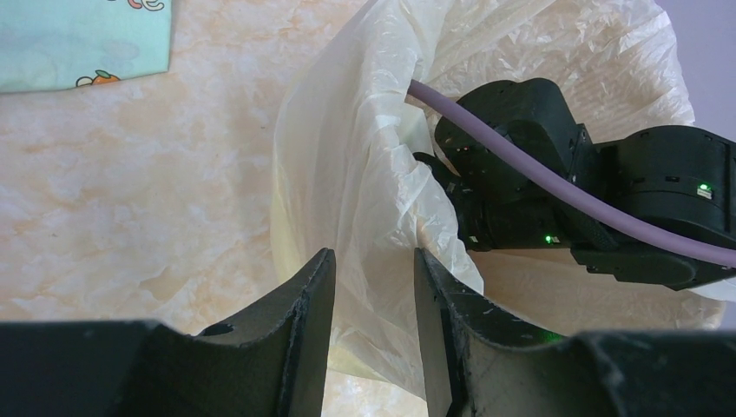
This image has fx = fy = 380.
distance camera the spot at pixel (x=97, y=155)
Looks like 0.362 meters.
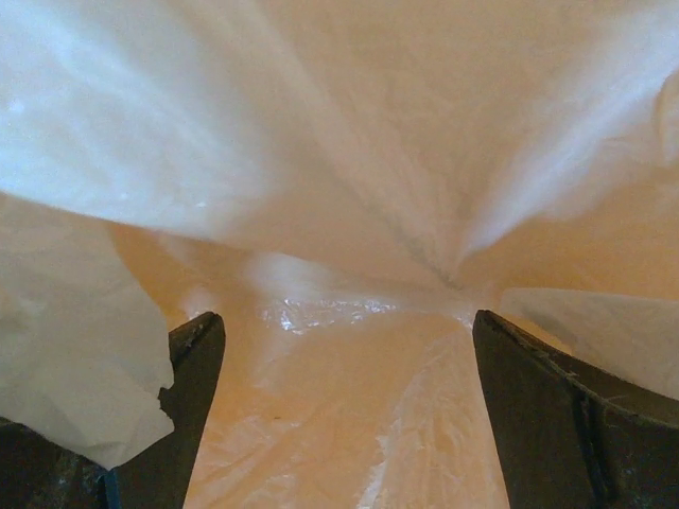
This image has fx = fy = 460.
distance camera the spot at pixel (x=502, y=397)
Looks like 0.121 meters.
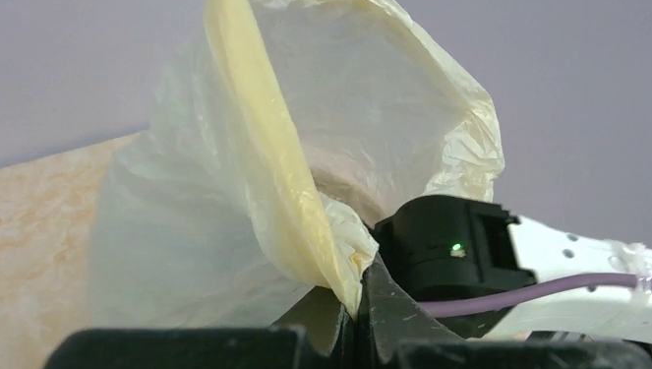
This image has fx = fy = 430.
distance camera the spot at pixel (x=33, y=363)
Looks like 0.498 meters.
